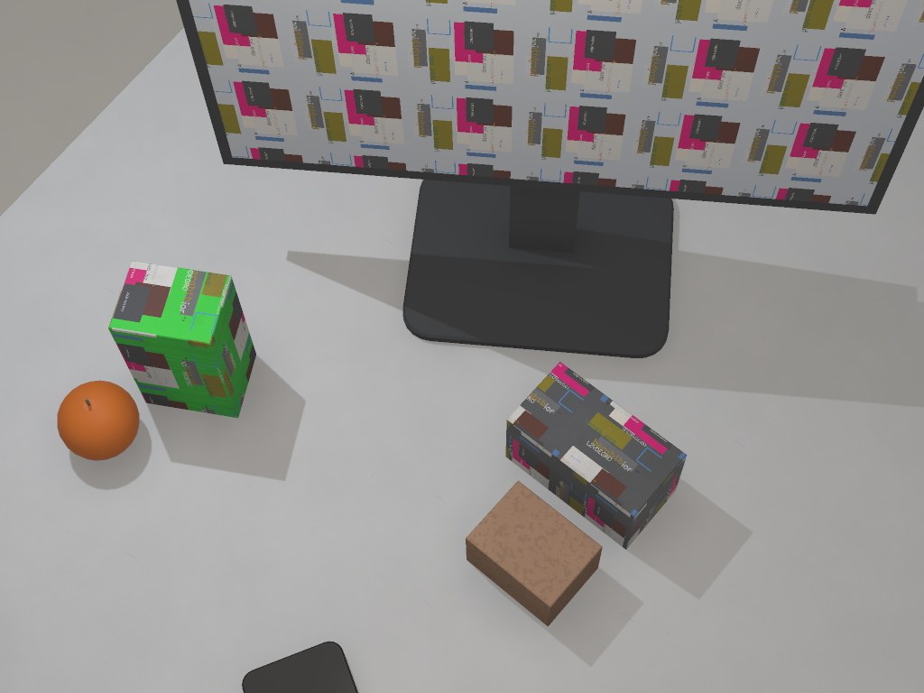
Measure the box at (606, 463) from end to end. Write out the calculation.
Physical size ≈ 13.1 cm
Opposite edges: (524, 400), (662, 506)
Apparent size = √((662 − 524)² + (506 − 400)²) = 174 px
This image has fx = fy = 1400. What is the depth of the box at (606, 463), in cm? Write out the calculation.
Depth = focal length × physical size / apparent size = 1400 × 13.1 / 174 = 105.4 cm
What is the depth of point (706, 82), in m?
0.953
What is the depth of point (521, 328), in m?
1.151
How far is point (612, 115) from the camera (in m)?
0.996
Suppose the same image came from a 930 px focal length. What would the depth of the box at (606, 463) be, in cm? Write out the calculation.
Depth = focal length × physical size / apparent size = 930 × 13.1 / 174 = 70.0 cm
